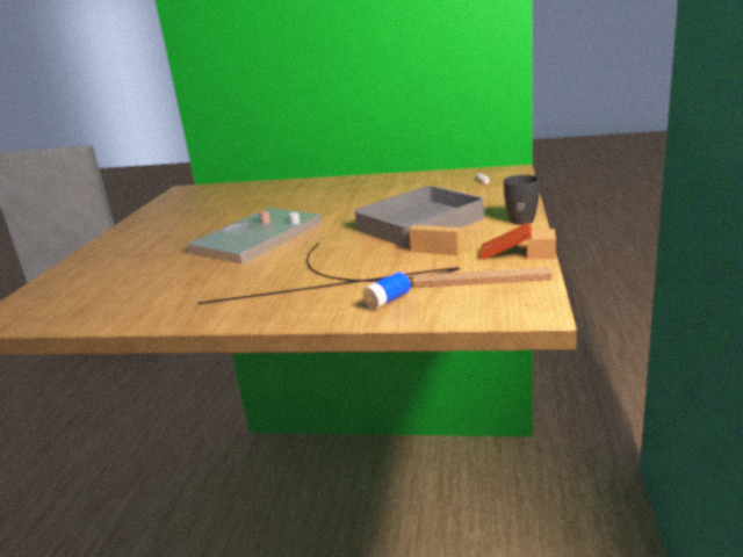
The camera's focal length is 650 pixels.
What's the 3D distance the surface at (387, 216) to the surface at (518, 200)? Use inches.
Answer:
10.0
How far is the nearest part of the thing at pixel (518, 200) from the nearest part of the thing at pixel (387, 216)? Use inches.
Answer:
1.6
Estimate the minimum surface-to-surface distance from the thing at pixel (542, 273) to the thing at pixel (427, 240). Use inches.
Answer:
3.5
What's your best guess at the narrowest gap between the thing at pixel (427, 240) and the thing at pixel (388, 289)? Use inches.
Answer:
5.6
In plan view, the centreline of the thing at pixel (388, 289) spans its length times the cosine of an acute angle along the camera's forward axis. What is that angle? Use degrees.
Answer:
49
